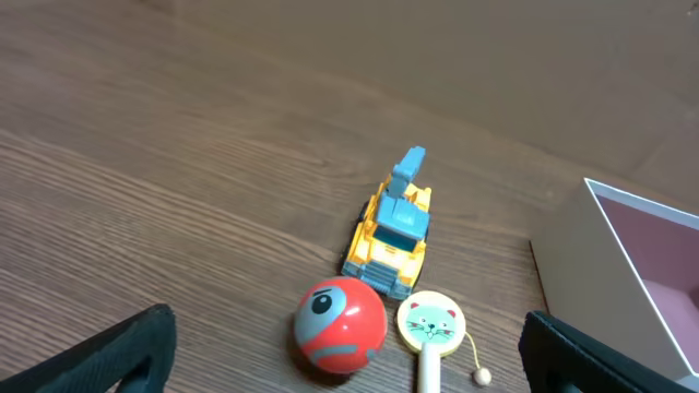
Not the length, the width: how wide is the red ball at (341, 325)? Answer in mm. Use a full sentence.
The real-world width of the red ball at (341, 325) is close to 55 mm.

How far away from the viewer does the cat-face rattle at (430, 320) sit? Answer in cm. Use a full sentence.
The z-distance from the camera to the cat-face rattle at (430, 320) is 26.5 cm.

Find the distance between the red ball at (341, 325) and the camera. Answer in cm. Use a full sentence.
The red ball at (341, 325) is at a depth of 20.3 cm.

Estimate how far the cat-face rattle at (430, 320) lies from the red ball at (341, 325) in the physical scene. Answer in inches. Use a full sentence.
Between the red ball at (341, 325) and the cat-face rattle at (430, 320), the distance is 3.6 in.

